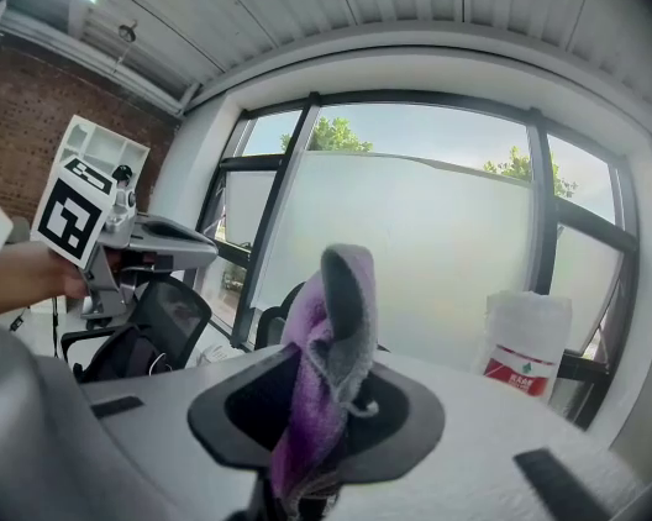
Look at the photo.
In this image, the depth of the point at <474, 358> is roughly 0.80 meters.
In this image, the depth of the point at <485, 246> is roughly 0.83 meters.
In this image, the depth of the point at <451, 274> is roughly 0.90 meters.
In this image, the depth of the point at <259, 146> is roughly 1.64 meters.
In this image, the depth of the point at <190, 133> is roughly 1.62 meters.
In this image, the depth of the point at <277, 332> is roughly 0.68 meters.
